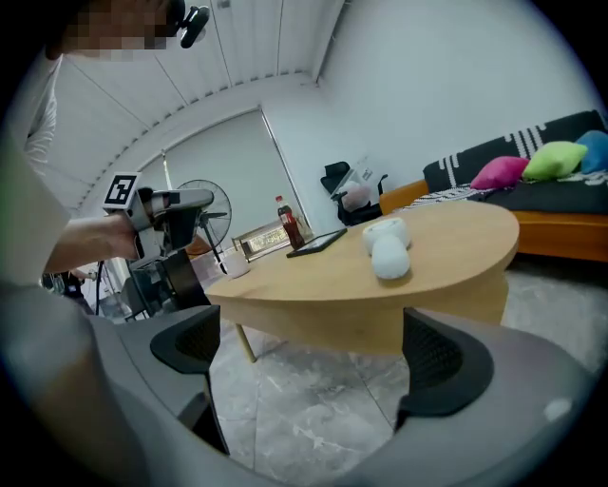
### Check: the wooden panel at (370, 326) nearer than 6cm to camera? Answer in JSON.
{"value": false}

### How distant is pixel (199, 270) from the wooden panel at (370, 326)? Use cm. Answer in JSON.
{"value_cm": 189.8}

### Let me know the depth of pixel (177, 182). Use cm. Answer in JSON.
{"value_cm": 167.3}

